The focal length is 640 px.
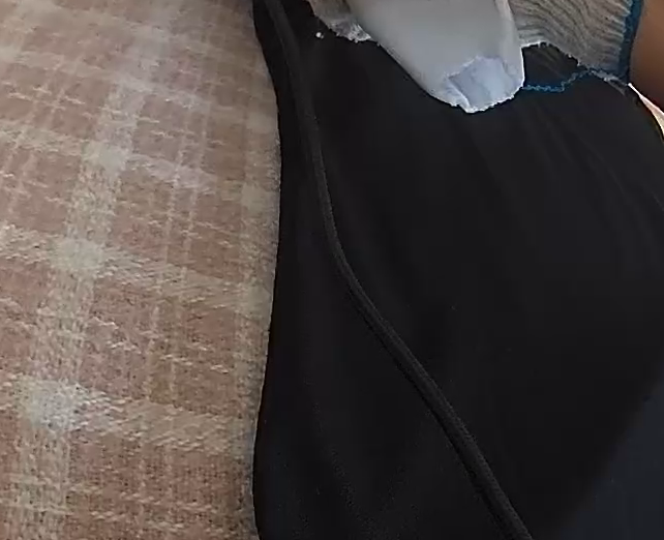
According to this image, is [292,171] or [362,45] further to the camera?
[362,45]

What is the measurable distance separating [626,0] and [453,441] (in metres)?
0.141

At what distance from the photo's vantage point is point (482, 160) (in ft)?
0.905

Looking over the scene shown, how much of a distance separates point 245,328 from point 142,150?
0.067m

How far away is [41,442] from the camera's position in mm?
116

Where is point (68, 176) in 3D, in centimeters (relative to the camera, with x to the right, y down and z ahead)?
(-7.1, -2.9, 16.5)

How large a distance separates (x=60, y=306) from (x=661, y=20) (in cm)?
18.0

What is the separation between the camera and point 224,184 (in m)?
0.192

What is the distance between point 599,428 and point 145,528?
6.29 inches

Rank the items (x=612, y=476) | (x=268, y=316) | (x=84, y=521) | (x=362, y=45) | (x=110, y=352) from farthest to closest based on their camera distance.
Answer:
(x=362, y=45), (x=612, y=476), (x=268, y=316), (x=110, y=352), (x=84, y=521)

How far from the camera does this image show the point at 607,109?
0.465 meters

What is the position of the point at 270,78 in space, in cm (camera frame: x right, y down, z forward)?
(-2.4, -7.6, 24.4)

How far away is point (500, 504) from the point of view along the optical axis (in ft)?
0.499

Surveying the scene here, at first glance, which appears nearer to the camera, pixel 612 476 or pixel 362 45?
pixel 612 476

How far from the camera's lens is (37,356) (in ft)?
0.420

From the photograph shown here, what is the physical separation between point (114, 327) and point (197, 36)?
14.6 cm

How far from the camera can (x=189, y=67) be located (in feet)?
0.739

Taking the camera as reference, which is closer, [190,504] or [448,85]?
[190,504]

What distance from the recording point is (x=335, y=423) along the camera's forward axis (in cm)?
14.8

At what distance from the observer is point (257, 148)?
210 mm

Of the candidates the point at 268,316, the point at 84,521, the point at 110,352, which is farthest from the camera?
the point at 268,316

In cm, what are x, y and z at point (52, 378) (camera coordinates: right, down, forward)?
(-6.0, 2.0, 12.7)

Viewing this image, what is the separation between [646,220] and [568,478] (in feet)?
0.755
